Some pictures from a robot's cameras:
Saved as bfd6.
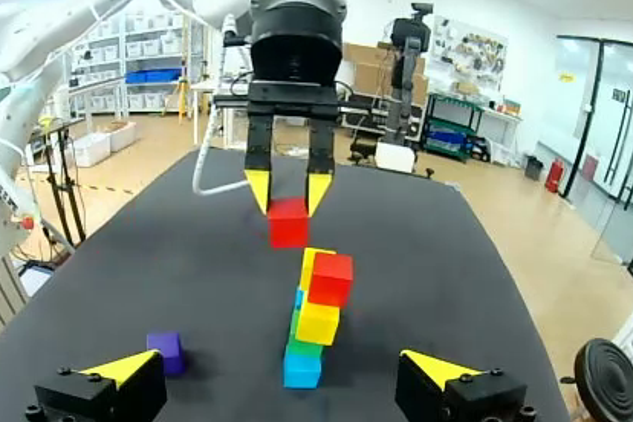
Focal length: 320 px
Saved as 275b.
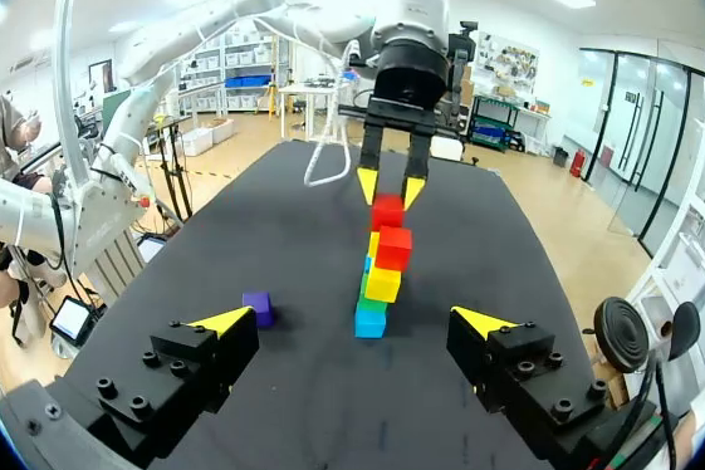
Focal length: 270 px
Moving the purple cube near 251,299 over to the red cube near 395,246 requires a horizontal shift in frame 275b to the right.
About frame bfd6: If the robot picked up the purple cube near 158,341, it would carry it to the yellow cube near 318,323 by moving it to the right in the frame.
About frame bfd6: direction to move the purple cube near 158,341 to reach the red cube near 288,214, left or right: right
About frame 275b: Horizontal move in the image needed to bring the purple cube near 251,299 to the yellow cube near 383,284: right.
